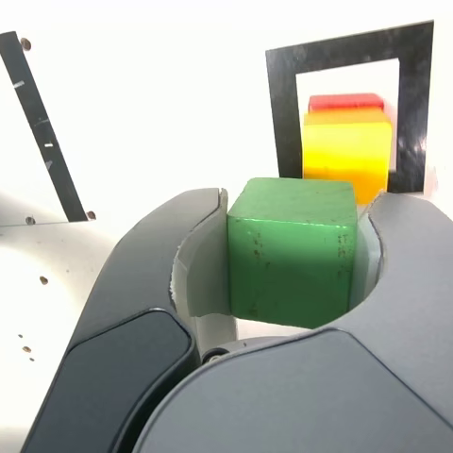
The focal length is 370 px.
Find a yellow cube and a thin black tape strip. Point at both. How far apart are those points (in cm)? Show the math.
Yellow cube: at (346, 142), depth ≈ 17.0 cm
Thin black tape strip: at (8, 44), depth ≈ 26.2 cm
Difference across the image ≈ 23.2 cm
Depth difference = 26.2 - 17.0 = 9.2 cm
Total distance = √(difference across the image² + depth difference²) = √(23.2² + 9.2²) = 25.0 cm
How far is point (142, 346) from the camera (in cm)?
6.8
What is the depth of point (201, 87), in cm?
25.0
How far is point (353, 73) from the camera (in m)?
0.227
